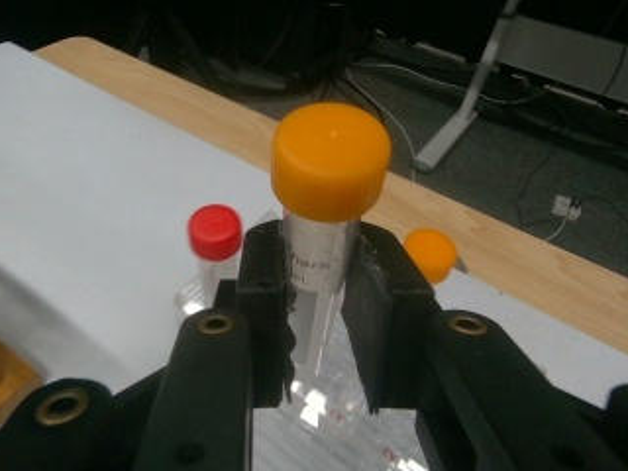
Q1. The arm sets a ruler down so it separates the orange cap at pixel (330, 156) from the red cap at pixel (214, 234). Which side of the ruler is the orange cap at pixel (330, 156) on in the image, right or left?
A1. right

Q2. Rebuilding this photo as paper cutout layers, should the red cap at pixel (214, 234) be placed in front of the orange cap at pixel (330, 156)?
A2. no

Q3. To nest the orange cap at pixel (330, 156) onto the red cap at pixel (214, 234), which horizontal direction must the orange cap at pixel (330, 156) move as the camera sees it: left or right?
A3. left

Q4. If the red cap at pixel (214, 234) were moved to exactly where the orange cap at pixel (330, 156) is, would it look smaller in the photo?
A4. no

